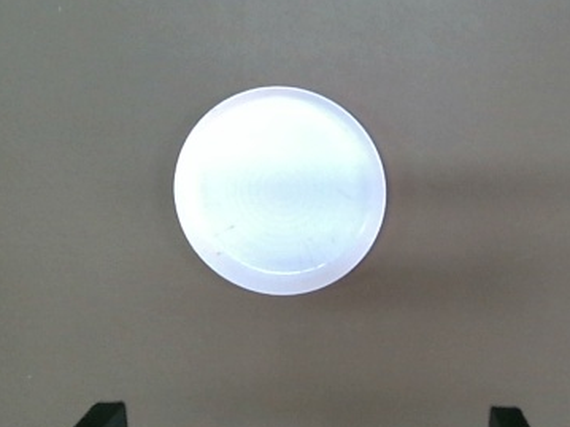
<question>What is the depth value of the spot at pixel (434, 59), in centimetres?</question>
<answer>Around 51.4 cm</answer>
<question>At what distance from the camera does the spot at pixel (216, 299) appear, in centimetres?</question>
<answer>Around 58.8 cm</answer>
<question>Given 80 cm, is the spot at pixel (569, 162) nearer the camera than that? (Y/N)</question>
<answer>Y</answer>
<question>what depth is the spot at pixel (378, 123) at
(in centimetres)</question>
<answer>Around 53.2 cm</answer>
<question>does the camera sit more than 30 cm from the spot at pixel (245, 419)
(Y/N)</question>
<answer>Y</answer>
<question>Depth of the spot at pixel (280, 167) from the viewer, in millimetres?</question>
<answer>Around 550 mm</answer>
